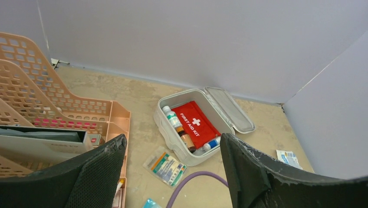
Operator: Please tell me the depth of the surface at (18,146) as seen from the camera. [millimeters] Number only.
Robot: 292
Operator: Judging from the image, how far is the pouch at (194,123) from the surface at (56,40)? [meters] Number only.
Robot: 0.596
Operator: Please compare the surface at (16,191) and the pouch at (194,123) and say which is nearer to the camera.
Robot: surface at (16,191)
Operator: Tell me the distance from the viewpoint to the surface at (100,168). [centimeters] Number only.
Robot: 10.3
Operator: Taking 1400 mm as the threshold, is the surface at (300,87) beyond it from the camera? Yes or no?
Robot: no
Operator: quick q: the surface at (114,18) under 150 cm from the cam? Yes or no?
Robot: yes
